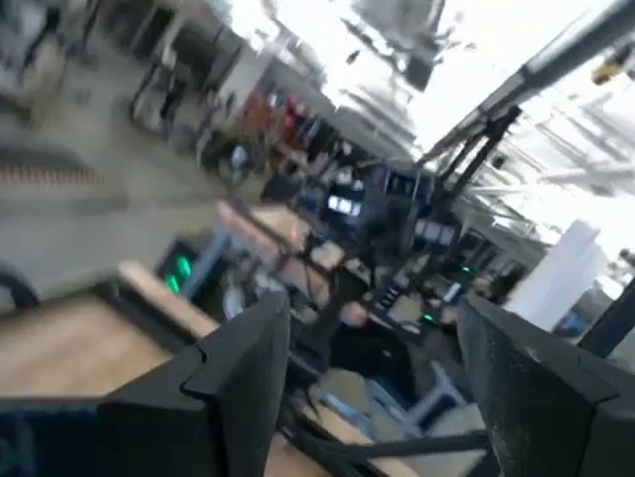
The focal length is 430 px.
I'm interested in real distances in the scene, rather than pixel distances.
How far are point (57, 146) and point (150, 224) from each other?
930 millimetres

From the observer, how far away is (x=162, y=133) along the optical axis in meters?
4.919

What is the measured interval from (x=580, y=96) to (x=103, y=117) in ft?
14.706

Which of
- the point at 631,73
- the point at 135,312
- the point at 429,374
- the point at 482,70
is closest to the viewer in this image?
the point at 135,312

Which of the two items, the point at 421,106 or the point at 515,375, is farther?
the point at 421,106

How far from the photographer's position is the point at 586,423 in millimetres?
58

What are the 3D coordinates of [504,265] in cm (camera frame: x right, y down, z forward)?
(187.0, 27.0, 416.0)

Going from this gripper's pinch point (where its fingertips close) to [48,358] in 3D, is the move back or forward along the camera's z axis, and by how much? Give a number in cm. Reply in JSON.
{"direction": "forward", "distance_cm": 46.2}

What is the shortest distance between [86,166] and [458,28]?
3278 millimetres

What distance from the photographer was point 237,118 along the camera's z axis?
188.47 inches

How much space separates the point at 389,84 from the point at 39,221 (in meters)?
3.562

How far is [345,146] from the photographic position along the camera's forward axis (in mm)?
4705

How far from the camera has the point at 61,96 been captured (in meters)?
3.953

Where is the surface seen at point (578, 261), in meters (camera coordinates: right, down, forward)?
(2.169, 0.192, 3.411)

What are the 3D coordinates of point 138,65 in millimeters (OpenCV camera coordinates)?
(-1972, -1908, 4839)

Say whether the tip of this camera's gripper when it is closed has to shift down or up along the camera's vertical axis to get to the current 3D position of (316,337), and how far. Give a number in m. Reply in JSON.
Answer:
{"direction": "down", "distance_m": 0.152}

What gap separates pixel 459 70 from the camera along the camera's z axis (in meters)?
4.362

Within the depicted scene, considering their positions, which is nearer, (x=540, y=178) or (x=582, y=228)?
(x=582, y=228)

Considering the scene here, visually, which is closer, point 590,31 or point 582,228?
point 590,31

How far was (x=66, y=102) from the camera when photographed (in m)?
4.053

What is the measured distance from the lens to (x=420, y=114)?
4.564 m

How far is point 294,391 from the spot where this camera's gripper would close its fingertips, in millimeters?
661

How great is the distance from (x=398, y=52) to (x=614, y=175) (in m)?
2.414

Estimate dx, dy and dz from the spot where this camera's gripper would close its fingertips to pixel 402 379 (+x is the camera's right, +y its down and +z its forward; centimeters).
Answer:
(35.3, 58.7, 171.1)

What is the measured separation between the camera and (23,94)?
3327mm

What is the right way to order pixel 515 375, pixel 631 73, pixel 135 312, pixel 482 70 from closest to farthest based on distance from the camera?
pixel 515 375 < pixel 135 312 < pixel 631 73 < pixel 482 70

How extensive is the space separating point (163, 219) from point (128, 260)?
82.3 centimetres
